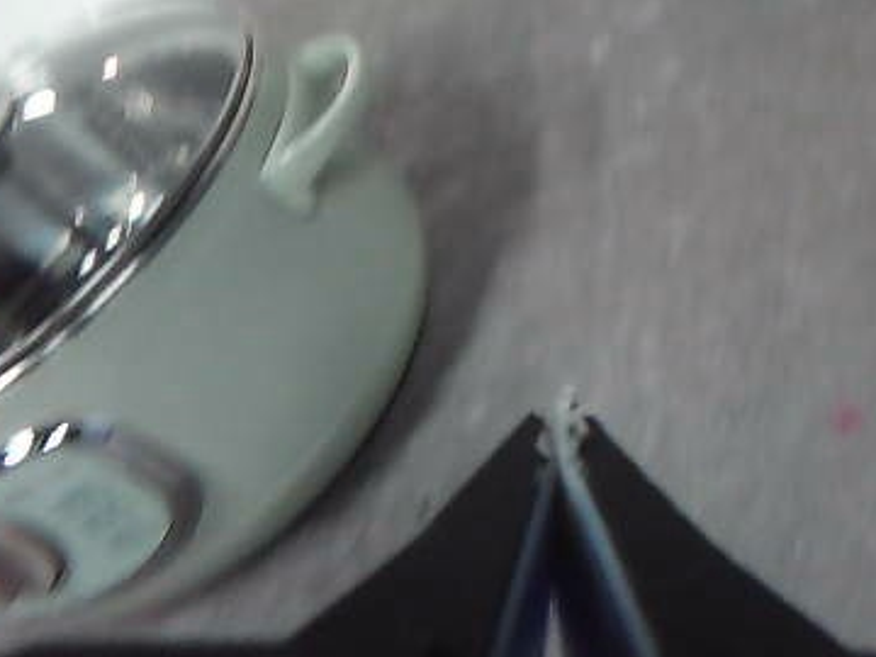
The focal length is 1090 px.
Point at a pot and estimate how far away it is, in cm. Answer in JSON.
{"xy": [98, 319], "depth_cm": 34.2}
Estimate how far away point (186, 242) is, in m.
0.355
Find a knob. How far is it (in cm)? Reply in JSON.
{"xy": [1, 563], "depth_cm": 35.5}
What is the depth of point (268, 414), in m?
0.383
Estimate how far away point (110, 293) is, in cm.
34.2
